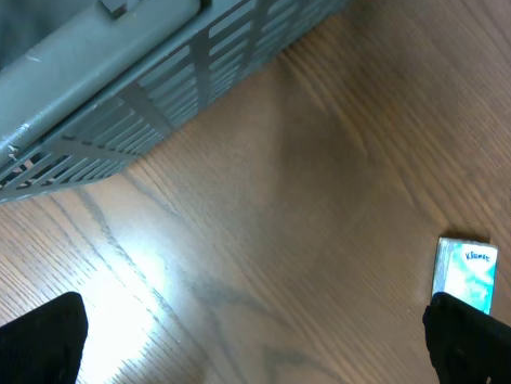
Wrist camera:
range to the pale green packet ... 34cm
TCP lateral offset to the pale green packet ... 21cm to the right
